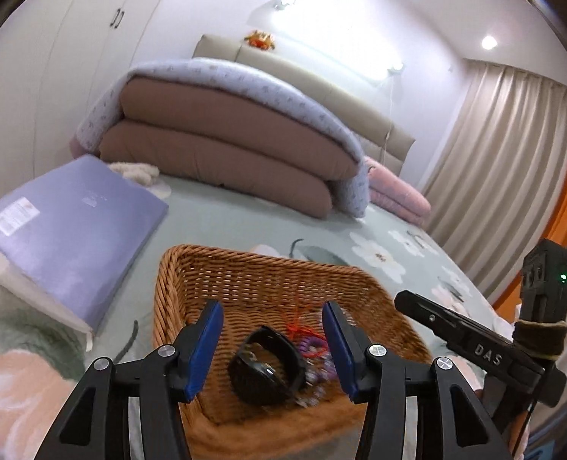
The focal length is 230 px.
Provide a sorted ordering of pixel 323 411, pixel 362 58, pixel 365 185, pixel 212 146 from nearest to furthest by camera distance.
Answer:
pixel 323 411
pixel 212 146
pixel 365 185
pixel 362 58

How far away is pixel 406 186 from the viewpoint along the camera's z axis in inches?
52.26

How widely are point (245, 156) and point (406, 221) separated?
1237 millimetres

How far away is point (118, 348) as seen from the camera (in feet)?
0.481

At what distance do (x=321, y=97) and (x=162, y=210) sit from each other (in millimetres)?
1509

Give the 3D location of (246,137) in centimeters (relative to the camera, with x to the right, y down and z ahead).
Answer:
(-8.0, -20.8, 49.0)

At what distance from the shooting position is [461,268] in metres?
1.485

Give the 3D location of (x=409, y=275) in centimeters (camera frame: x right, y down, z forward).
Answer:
(35.7, 12.4, 58.5)

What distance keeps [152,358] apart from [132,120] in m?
0.540

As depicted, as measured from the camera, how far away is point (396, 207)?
1321 millimetres

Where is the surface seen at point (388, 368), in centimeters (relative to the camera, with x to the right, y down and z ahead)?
(3.5, 4.4, 6.1)

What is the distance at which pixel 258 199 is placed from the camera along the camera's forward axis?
56.7 cm

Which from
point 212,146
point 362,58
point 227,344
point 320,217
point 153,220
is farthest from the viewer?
point 362,58

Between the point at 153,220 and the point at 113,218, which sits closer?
the point at 113,218

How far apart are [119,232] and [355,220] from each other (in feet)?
2.372

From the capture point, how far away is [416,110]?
5.697ft

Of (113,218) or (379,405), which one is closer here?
(379,405)

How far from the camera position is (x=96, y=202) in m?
0.229

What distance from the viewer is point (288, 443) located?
95 millimetres

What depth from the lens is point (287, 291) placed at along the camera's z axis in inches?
10.73

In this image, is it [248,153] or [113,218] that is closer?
[113,218]

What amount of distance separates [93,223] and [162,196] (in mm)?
196

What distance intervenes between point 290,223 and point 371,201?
2.982 feet
